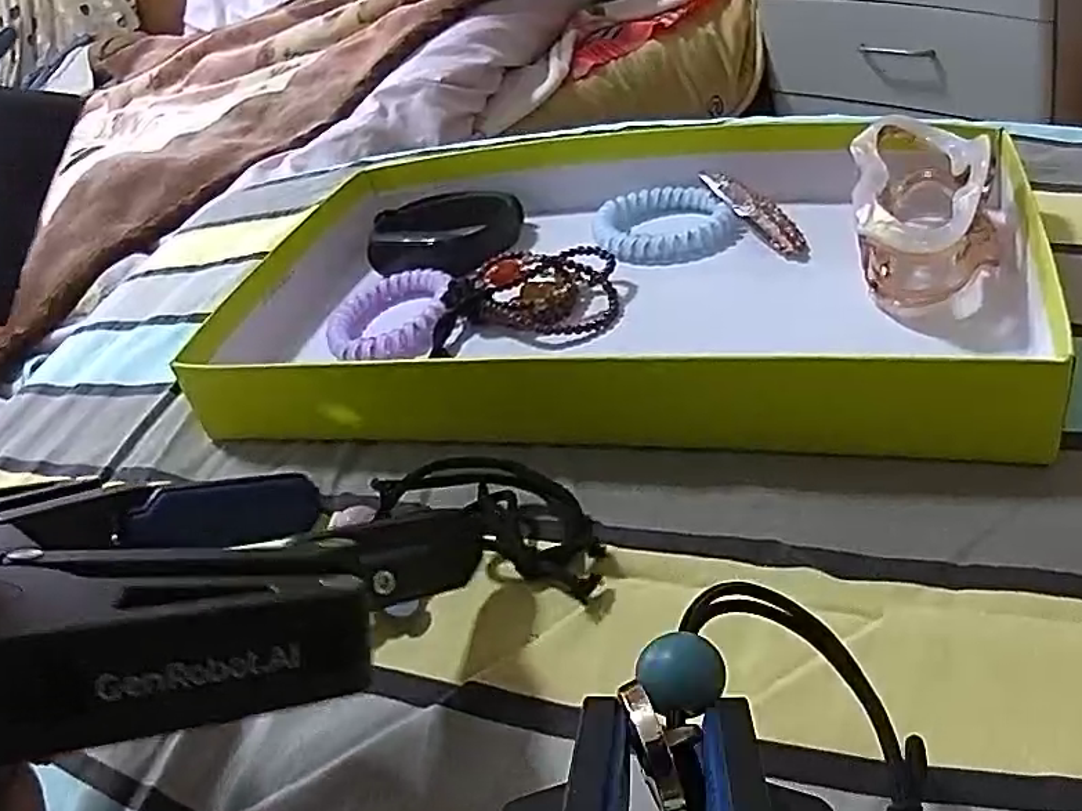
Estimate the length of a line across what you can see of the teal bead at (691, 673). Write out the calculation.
Physical size ≈ 1.3 cm
Opposite edges: (636, 673), (724, 673)
Size in pixels = 724 - 636 = 88 px
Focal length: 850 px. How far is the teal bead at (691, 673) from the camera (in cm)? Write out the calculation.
Distance = focal length · physical size / size in pixels = 850 · 1.3 / 88 = 12.6 cm
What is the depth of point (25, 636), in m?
0.092
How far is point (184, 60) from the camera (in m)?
1.263
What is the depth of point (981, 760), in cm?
15.4
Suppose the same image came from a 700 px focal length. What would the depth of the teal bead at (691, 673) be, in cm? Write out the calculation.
Distance = focal length · physical size / size in pixels = 700 · 1.3 / 88 = 10.3 cm
